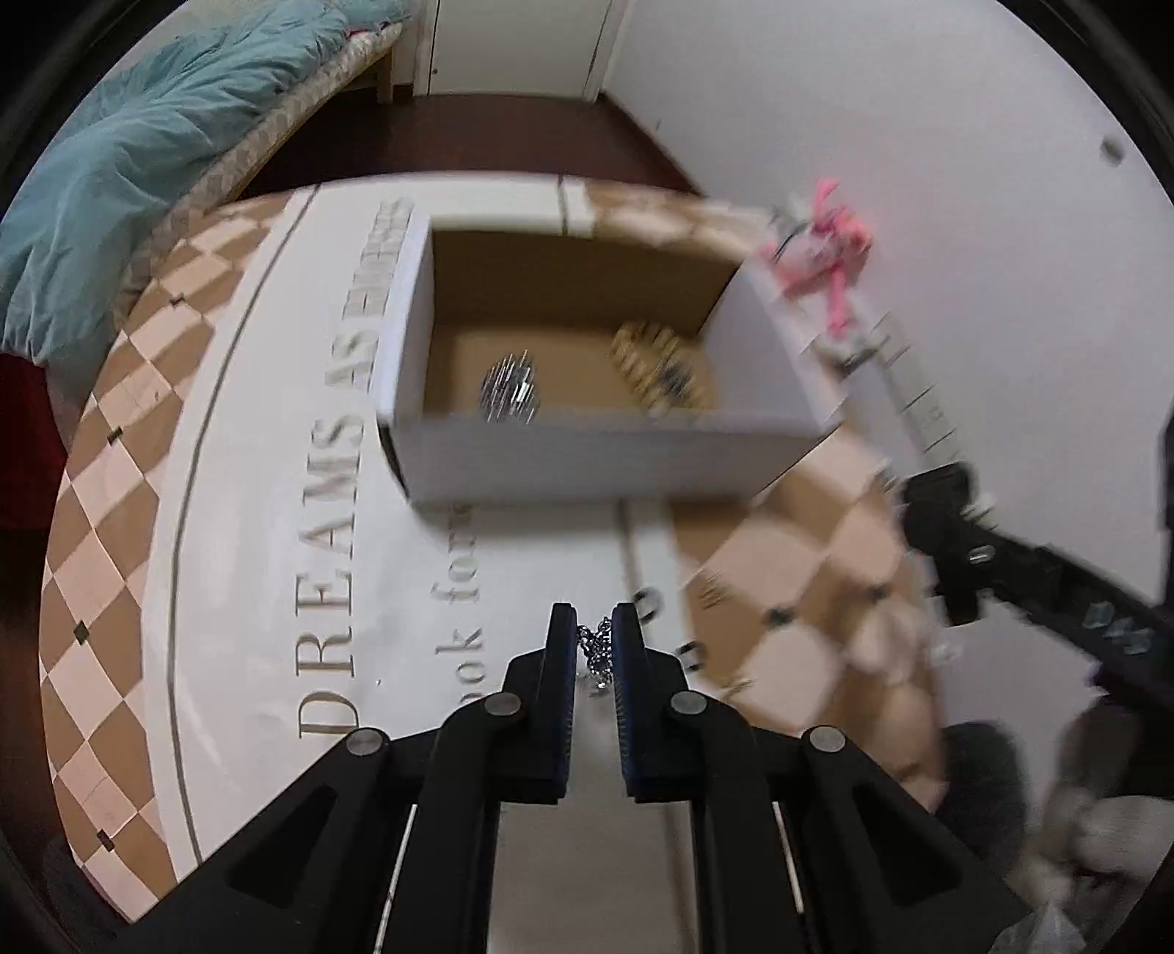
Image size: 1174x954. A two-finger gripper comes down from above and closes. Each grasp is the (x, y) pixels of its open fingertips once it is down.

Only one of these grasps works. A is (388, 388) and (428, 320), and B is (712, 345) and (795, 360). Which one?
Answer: B

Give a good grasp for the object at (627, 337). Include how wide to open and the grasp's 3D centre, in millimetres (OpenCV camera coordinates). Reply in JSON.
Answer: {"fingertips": [[685, 412], [726, 513]], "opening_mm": 49, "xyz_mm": [49, -16, 186]}

